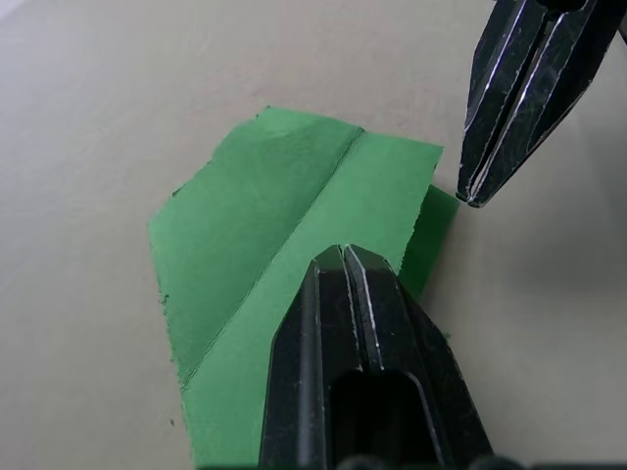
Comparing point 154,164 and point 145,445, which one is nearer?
point 145,445

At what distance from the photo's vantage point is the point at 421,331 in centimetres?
6.5

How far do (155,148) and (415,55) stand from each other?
0.142m

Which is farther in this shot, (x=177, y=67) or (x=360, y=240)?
(x=177, y=67)

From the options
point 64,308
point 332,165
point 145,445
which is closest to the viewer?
point 145,445

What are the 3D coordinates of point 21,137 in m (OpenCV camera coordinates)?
(-0.117, -0.039, 0.152)

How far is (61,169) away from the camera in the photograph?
14.6 centimetres

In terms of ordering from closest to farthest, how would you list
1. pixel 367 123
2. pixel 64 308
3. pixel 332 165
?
1. pixel 64 308
2. pixel 332 165
3. pixel 367 123

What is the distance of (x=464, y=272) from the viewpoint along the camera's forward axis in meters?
0.137

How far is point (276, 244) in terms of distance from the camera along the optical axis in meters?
0.120

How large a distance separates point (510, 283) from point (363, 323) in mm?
94

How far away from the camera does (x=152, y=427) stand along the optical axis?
9.8cm

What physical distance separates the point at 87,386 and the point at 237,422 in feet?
0.159

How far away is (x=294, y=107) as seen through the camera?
6.77 inches

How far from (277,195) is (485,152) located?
66 millimetres

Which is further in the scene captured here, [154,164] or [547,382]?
[154,164]

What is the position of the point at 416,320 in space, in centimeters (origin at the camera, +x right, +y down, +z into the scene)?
(1.8, 1.5, 6.7)

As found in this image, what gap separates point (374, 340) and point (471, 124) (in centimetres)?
7.3

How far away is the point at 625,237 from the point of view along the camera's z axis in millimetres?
145

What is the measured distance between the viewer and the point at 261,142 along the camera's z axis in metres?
0.149

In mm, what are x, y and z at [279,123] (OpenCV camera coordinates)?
(-14, -44, 156)

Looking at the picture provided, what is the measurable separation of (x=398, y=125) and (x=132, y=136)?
0.377 ft

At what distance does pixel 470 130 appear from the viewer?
105mm
